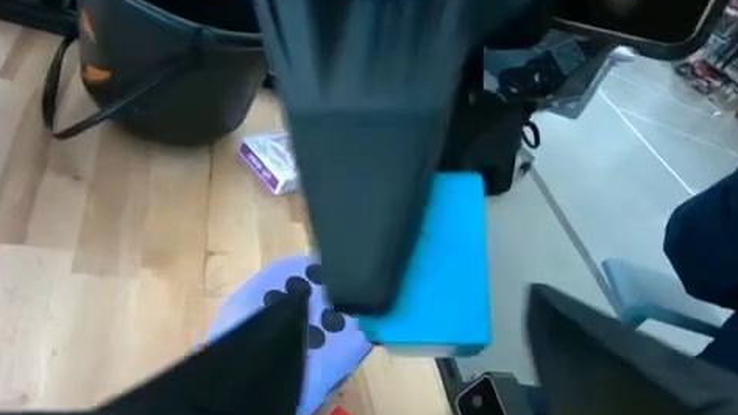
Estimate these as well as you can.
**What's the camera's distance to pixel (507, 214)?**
About 237.1 cm.

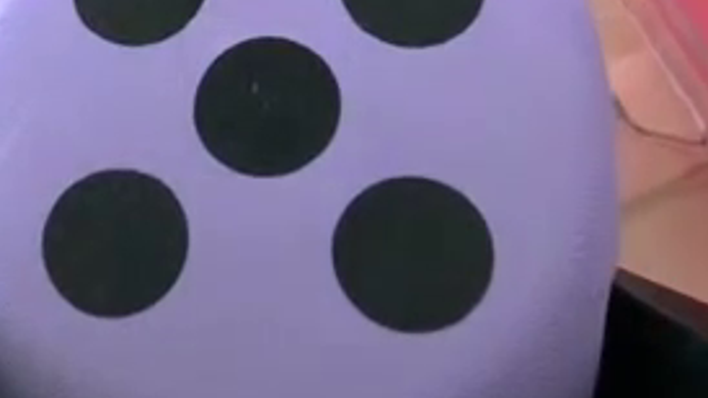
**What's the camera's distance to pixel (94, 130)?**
About 9.2 cm.

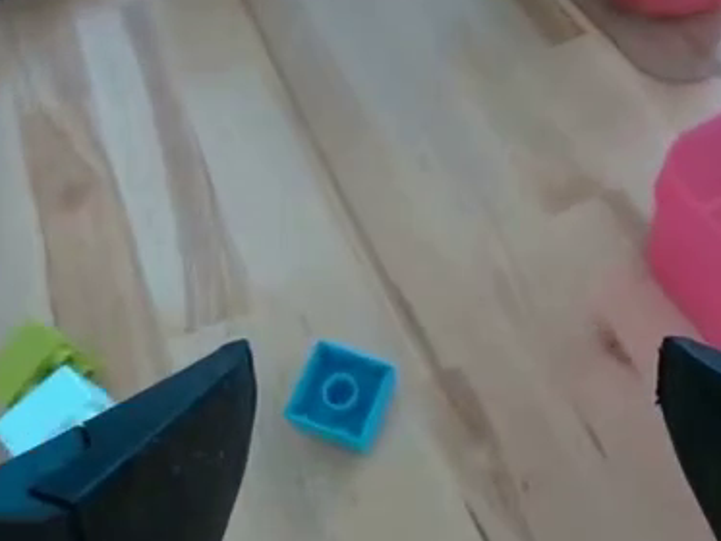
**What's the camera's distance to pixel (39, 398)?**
About 23.9 cm.

